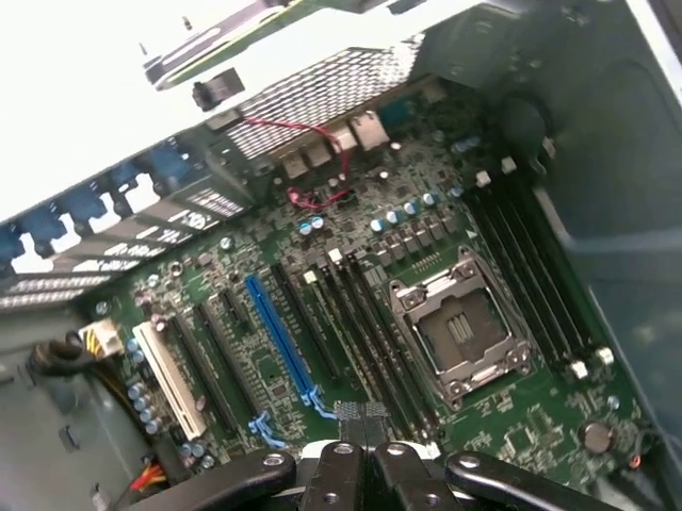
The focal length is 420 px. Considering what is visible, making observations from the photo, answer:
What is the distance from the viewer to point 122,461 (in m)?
0.272

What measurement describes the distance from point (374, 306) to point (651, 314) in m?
0.169

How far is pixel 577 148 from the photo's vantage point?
242 millimetres

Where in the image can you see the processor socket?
(460, 332)

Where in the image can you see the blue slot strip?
[279, 342]

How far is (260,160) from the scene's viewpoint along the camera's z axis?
0.273 metres

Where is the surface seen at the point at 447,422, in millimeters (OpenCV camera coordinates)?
(77, 117, 302)

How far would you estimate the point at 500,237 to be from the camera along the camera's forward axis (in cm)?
30.2

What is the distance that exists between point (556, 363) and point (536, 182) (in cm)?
13.0

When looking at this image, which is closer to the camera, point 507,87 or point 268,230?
point 507,87

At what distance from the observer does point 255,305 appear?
302 millimetres

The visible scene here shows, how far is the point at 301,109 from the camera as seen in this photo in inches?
8.98

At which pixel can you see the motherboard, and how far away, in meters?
[351, 223], 0.304 meters

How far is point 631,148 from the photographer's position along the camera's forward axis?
8.03 inches

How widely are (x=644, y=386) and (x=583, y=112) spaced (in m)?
0.201

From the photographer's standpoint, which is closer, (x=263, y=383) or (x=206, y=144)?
(x=206, y=144)

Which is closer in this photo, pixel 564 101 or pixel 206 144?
pixel 206 144

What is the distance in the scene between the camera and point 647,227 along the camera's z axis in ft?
0.718

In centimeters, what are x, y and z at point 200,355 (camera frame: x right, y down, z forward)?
(-10.0, 6.8, 30.1)
